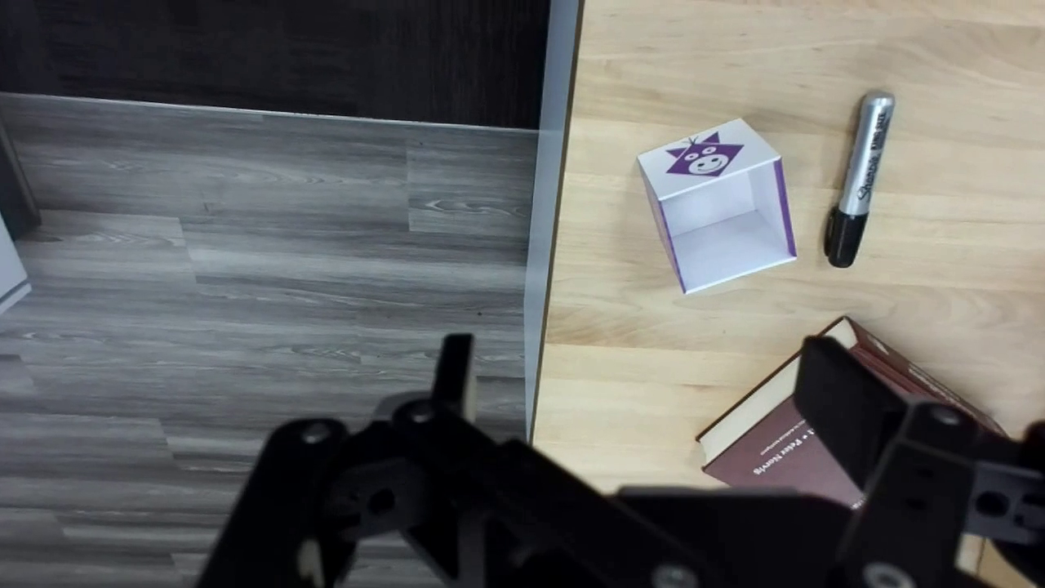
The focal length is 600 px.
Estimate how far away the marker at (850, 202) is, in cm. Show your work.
True span ≈ 14.1 cm
Edge pixels: (833, 266), (882, 90)
Span in the image = √((882 - 833)² + (266 - 90)²) = 183 px
Distance from the camera = focal length · true span / span in the image = 600 · 14.1 / 183 = 46.2 cm
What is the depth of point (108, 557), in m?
2.27
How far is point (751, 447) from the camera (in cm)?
59.6
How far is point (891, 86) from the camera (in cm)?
43.5
